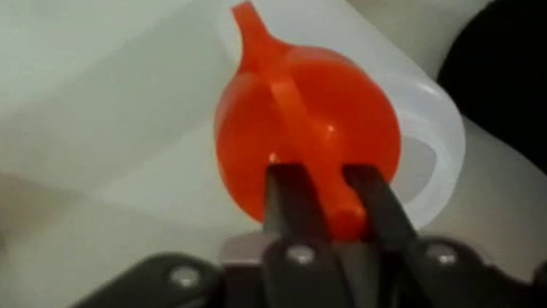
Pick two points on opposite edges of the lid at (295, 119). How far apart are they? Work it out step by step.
Real size ~ 4.2 cm
Endpoints: (217, 108), (402, 136)
Apparent size = sqrt((402 - 217)**2 + (136 - 108)**2) = 187 px
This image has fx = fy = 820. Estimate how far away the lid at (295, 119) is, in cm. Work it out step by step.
Distance from the camera = focal length * real size / apparent size = 820 * 4.2 / 187 = 18.4 cm
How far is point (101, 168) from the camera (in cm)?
40.2
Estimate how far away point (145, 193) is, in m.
0.411
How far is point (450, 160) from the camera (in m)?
0.246
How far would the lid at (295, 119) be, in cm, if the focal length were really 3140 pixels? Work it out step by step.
Distance from the camera = focal length * real size / apparent size = 3140 * 4.2 / 187 = 70.5 cm
